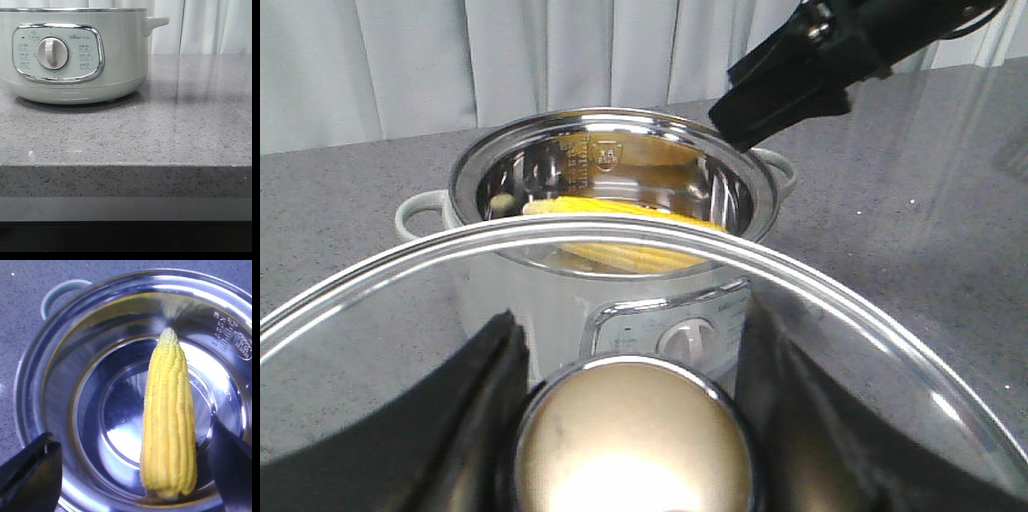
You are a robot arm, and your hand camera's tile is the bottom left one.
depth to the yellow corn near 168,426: 23.1 centimeters
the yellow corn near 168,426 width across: 4.7 centimeters
